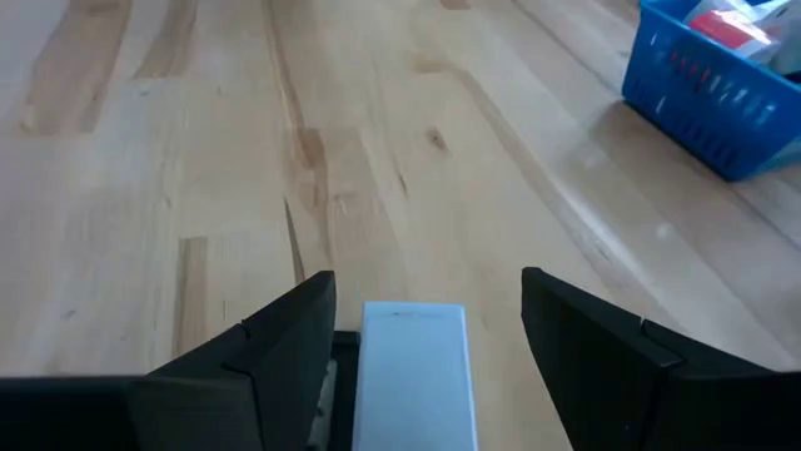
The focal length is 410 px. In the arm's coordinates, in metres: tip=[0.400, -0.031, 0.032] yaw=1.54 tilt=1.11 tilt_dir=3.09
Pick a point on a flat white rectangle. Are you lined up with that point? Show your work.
Flat white rectangle: at (413, 376)
Where the gripper would land if lowered vertically: (428, 345)
Offset right in the picture ~ -0.005 m
Offset up in the picture ~ -0.010 m
Picture right, in the arm's axes = (cos(yaw), sin(yaw)) = (cos(1.54), sin(1.54)) = (0.031, 1.000)
Picture up, in the arm's axes = (-sin(yaw), cos(yaw)) = (-1.000, 0.031)
Move = offset right * picture right + offset up * picture up = -0.005 * (0.031, 1.000) + (-0.010) * (-1.000, 0.031) = (0.010, -0.005) m
Target = tip + move = (0.400, -0.031) + (0.010, -0.005) = (0.410, -0.036) m
Length of the move = sqrt(0.010**2 + (-0.005)**2) = 0.011 m
Lined up (within 0.02 m)? 0.011 < 0.02, so yes
